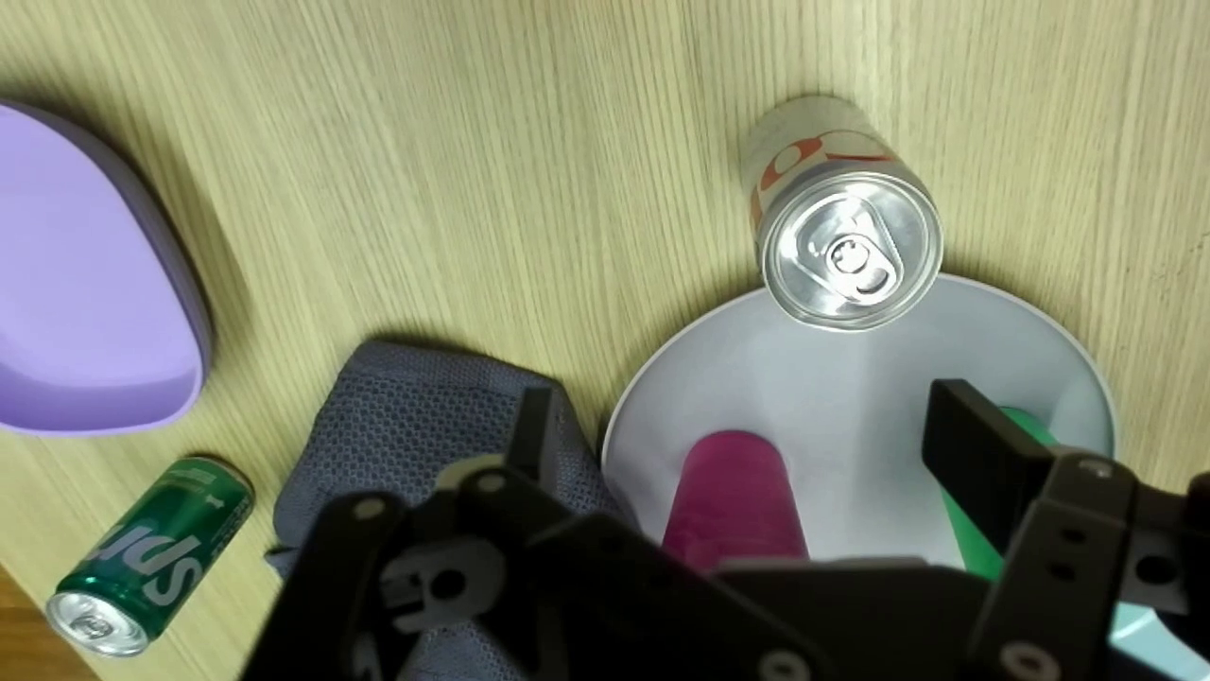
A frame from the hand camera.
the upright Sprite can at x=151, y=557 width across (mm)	57
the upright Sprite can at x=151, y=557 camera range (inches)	15.0
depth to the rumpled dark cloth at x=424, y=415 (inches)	14.8
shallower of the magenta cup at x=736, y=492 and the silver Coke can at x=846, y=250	silver Coke can
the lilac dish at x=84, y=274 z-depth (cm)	38.0
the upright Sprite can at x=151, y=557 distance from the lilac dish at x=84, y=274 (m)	0.159
